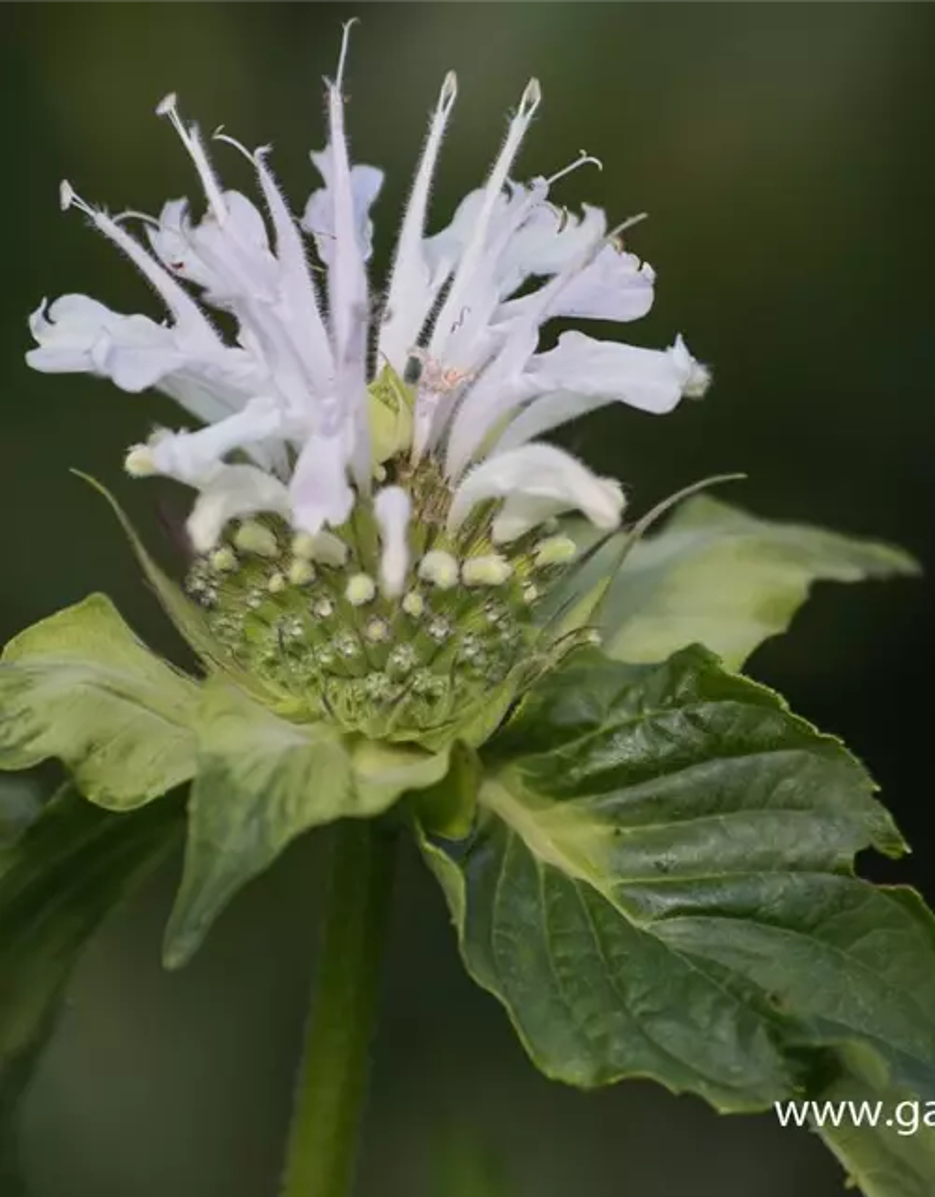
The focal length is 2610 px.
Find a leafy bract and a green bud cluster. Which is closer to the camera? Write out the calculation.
Leafy bract: pixel (722, 582), depth ≈ 18.8 cm
Green bud cluster: pixel (367, 627), depth ≈ 16.4 cm
Compare the depths: 16.4 < 18.8
Answer: green bud cluster
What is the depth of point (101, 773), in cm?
15.8
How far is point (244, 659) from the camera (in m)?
0.168
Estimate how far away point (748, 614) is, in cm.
18.5
